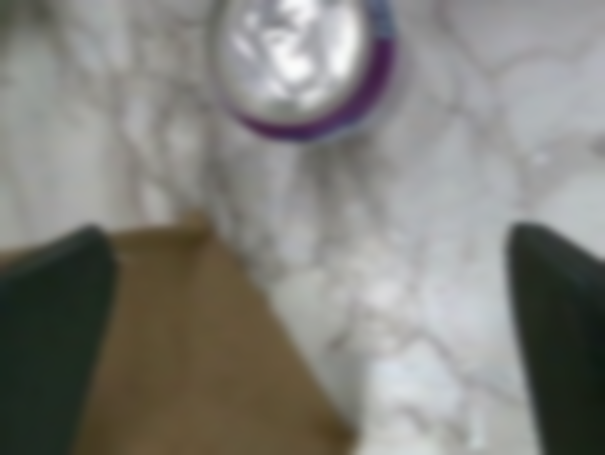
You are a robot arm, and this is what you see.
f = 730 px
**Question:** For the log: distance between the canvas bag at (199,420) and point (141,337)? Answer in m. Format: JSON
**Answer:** {"estimate_m": 0.035}

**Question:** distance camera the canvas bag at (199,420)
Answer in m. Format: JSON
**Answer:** {"estimate_m": 0.264}

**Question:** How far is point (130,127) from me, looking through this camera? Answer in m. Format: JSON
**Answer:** {"estimate_m": 0.359}

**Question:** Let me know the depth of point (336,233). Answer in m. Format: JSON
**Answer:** {"estimate_m": 0.344}

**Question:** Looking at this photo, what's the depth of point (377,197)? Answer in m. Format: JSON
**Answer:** {"estimate_m": 0.338}

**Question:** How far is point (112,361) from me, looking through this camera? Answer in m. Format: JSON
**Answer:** {"estimate_m": 0.242}

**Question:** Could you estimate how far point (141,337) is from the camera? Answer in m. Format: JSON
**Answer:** {"estimate_m": 0.263}

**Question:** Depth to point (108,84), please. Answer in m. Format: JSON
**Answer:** {"estimate_m": 0.359}

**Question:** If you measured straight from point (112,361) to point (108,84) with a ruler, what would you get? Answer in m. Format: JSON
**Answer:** {"estimate_m": 0.167}

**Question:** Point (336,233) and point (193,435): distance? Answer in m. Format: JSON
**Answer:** {"estimate_m": 0.122}

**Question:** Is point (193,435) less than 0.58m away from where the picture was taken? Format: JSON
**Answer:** {"estimate": true}

